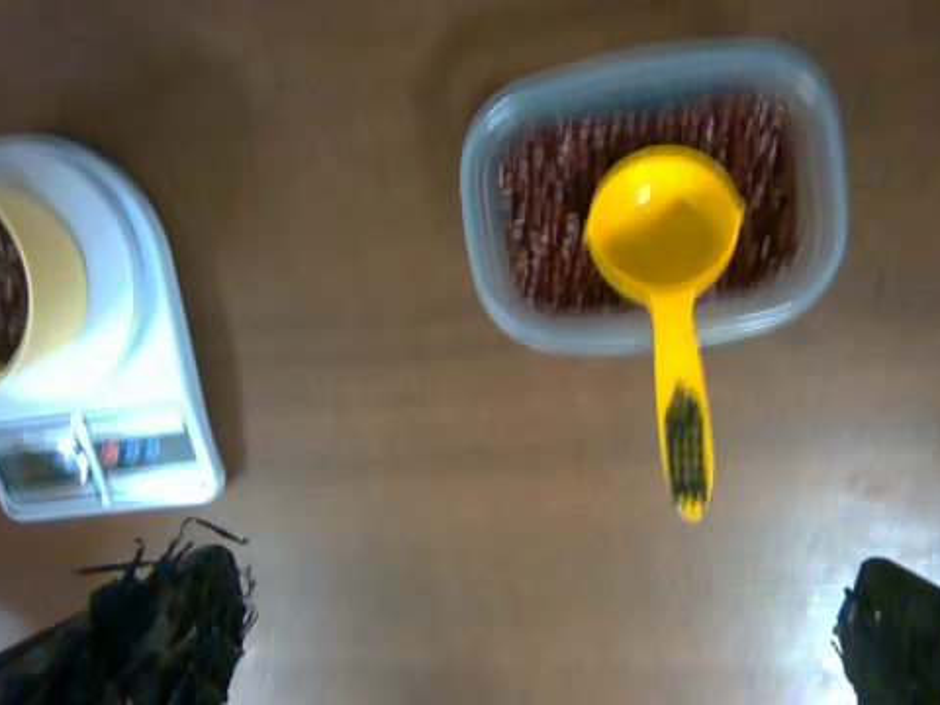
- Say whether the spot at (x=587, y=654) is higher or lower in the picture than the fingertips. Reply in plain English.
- In the picture, the spot at (x=587, y=654) appears lower than the fingertips.
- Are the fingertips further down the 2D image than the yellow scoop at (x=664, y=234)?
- Yes.
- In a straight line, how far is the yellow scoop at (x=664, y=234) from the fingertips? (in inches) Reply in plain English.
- Straight-line range from the fingertips to the yellow scoop at (x=664, y=234): 8.5 in.
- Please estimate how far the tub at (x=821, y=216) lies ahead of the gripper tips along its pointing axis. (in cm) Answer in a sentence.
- Along the gripper's pointing direction, the tub at (x=821, y=216) lies ahead of the fingertips by 19.6 cm.
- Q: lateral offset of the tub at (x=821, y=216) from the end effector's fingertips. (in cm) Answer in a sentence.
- The left/right gap between the gripper fingers and the tub at (x=821, y=216) measures 11.3 cm right.
